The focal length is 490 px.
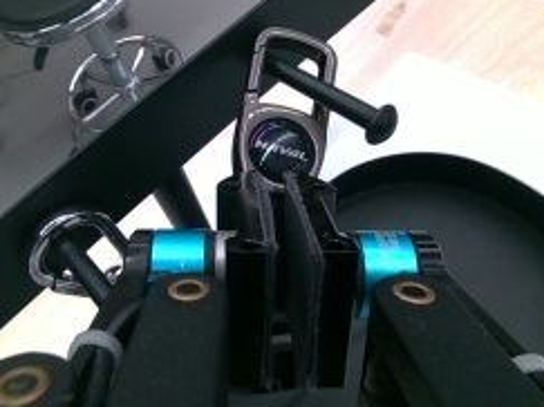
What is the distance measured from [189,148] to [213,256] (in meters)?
0.043

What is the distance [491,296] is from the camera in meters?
0.266

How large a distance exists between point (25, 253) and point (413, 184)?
0.804ft

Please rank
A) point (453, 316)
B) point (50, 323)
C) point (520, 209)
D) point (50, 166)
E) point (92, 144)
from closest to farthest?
point (453, 316)
point (92, 144)
point (520, 209)
point (50, 323)
point (50, 166)

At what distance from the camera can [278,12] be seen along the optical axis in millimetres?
121

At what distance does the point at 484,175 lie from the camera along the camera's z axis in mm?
276

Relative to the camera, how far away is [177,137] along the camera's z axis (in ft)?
0.388

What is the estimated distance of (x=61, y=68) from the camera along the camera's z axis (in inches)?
57.49

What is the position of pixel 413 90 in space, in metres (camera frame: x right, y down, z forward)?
(0.098, -0.080, 0.351)

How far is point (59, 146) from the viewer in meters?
1.284

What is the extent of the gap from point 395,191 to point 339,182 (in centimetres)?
3.9

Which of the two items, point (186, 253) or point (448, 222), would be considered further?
point (448, 222)

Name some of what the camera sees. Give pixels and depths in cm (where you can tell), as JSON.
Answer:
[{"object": "keychain", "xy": [285, 144]}, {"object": "peg", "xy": [336, 101], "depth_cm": 10.7}, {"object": "tray", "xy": [533, 260], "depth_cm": 27.2}]

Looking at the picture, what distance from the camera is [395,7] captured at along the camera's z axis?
425mm

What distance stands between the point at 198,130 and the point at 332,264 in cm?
5.0

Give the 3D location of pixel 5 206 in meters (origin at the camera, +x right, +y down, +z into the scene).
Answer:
(-0.696, 0.009, 1.206)

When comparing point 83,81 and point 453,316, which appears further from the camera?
point 83,81

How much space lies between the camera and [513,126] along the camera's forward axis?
32.2cm
